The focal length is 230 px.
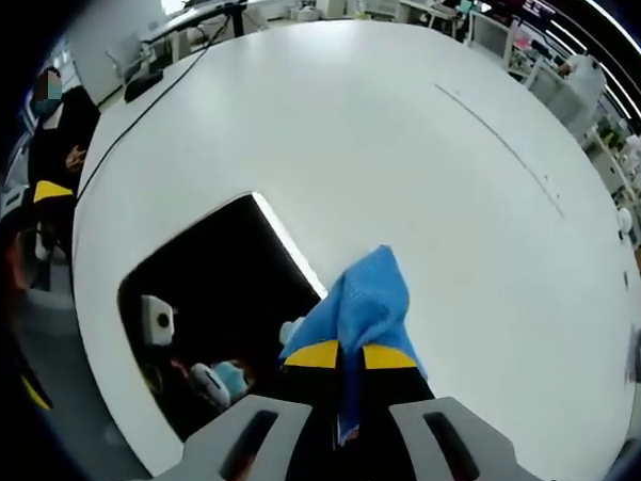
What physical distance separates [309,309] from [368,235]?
2.64 inches

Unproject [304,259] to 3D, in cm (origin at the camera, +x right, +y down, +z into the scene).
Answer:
(-1.0, 1.2, 14.7)

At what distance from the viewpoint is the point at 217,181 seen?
17.6 cm

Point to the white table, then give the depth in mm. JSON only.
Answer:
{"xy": [464, 196], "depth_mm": 177}

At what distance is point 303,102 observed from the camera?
221 millimetres

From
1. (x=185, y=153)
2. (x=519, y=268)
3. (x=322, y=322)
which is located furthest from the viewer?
(x=185, y=153)

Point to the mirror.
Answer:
(213,291)

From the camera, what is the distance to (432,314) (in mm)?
137

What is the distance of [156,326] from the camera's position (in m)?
0.124

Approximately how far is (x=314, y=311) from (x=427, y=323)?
78 millimetres

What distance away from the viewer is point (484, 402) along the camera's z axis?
0.106 metres

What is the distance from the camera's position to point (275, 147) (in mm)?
191

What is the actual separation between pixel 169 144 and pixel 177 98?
12.5 cm

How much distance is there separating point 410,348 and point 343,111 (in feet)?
0.754

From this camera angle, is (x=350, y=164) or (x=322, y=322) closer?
(x=322, y=322)

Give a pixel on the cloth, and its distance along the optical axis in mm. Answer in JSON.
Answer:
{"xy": [363, 297], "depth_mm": 111}

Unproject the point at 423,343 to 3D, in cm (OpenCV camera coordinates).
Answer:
(6.9, 7.0, 12.9)

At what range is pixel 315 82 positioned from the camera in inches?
9.55

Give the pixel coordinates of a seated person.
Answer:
[53, 132]

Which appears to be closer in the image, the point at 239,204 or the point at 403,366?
the point at 403,366

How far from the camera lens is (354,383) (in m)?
0.086
